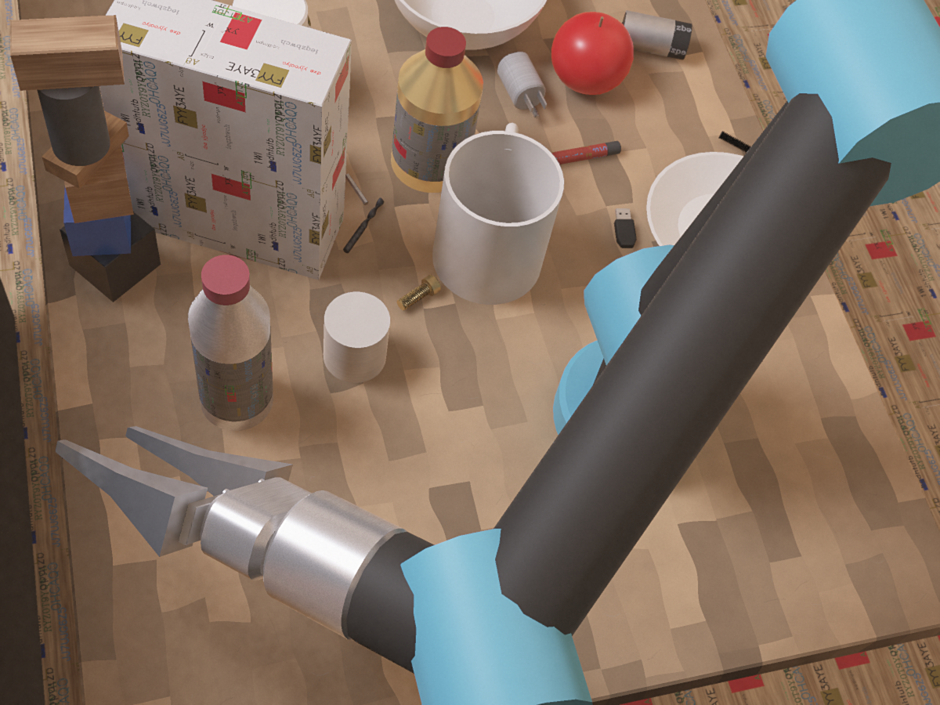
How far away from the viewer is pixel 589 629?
0.897 meters

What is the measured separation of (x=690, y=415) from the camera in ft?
2.150

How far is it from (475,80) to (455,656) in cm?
50.7

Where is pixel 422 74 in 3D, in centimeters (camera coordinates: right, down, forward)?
(-3.6, -21.2, 98.1)

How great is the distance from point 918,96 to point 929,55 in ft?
0.096

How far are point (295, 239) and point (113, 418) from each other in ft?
0.621

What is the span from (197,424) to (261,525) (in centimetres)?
25.8

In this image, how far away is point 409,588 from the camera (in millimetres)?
672

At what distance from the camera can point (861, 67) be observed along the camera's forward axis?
0.648 m

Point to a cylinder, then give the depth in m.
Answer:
(76,124), 0.832 m

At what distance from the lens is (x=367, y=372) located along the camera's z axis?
0.965 meters

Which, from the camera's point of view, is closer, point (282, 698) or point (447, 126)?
point (282, 698)

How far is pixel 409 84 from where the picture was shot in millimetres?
990

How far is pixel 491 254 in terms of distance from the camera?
964 mm

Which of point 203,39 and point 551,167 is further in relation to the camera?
point 551,167

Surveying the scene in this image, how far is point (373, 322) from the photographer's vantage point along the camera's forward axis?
0.942 metres

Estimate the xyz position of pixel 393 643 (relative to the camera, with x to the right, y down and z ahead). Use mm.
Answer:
(-40, 152, 673)

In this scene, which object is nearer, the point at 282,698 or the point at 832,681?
the point at 282,698

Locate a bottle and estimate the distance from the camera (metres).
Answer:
(231, 346), 0.842 metres
